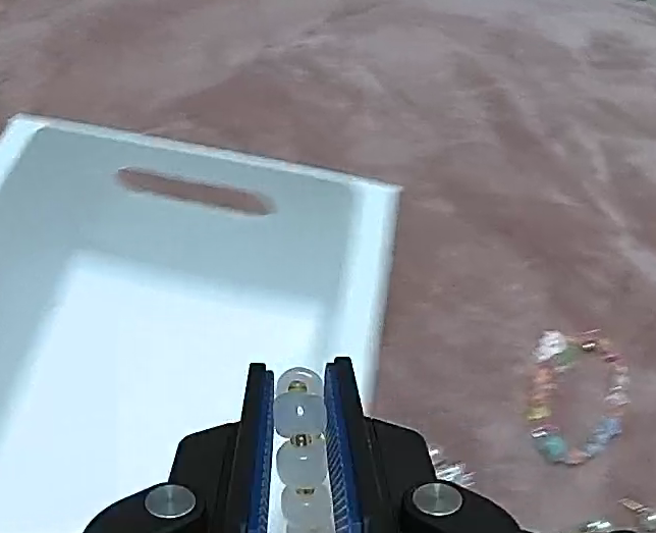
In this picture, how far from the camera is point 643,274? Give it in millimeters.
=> Roughly 376 millimeters from the viewpoint.
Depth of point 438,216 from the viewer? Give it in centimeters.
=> Depth: 39.9 centimeters.
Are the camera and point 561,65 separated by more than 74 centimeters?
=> no
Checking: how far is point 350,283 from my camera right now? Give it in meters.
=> Depth: 0.246 meters.
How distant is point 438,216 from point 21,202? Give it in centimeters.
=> Straight line: 25.1 centimeters.
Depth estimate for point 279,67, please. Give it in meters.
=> 0.486 meters, roughly.
